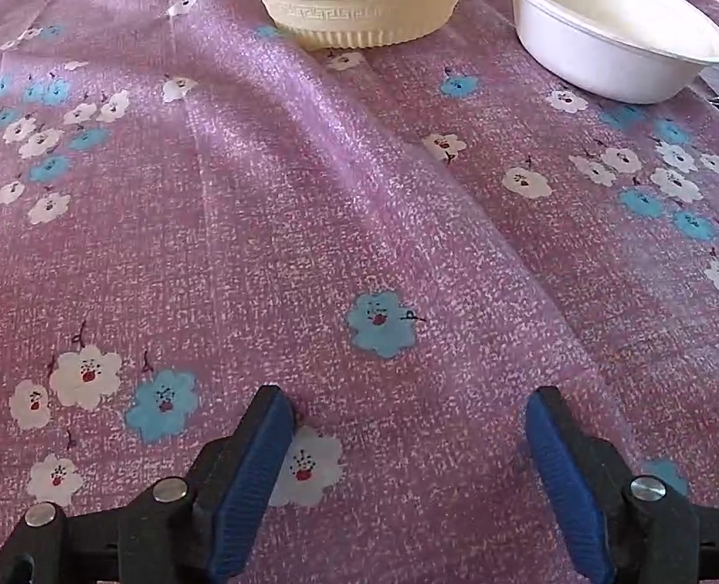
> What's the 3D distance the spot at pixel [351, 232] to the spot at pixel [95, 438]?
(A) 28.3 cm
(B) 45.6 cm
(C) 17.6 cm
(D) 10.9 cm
D
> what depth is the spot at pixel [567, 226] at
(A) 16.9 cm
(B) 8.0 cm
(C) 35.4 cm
A
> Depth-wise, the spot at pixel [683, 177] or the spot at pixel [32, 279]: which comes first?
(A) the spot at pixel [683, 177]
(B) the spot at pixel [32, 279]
B
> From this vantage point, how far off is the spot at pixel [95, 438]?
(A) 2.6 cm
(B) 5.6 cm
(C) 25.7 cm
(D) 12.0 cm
D
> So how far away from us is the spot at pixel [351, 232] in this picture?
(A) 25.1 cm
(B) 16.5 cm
B
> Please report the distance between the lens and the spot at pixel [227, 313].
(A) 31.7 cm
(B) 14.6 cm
B
